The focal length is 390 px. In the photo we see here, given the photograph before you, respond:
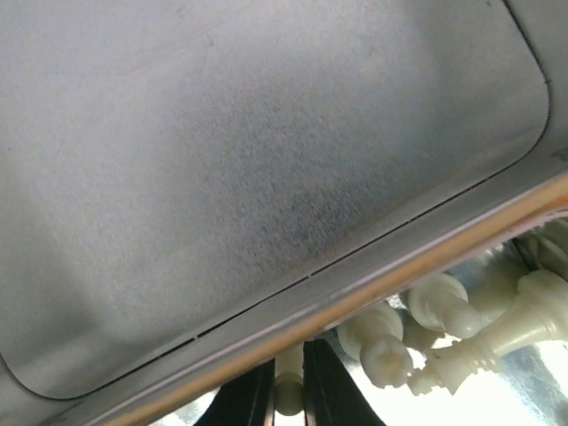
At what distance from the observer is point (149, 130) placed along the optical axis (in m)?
0.12

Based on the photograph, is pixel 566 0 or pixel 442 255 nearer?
pixel 442 255

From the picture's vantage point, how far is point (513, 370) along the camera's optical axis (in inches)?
4.28

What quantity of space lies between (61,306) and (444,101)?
0.432 feet

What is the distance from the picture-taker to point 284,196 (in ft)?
0.38

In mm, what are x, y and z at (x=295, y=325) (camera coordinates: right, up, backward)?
(2, -19, -64)

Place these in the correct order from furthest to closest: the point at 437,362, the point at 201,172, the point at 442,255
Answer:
the point at 201,172 > the point at 437,362 > the point at 442,255

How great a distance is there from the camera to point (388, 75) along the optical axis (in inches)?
4.51

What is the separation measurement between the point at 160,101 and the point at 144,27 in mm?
23

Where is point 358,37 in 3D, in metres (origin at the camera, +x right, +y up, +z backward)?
(0.022, 0.052, -0.115)

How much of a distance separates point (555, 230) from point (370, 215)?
4.5cm

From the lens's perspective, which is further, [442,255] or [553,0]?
[553,0]

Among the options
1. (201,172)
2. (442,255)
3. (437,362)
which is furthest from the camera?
(201,172)

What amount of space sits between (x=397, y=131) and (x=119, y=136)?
0.08 metres

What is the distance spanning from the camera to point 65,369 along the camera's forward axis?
119 millimetres

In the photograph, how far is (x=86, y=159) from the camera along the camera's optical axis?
0.12 meters

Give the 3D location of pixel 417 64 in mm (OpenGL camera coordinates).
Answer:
(39, 43, -114)

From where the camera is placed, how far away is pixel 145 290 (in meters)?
0.12

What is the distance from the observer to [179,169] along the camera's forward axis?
0.387ft

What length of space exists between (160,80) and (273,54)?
0.04m

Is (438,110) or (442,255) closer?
(442,255)

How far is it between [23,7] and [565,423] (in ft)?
0.67

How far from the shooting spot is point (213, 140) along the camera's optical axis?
11.8cm
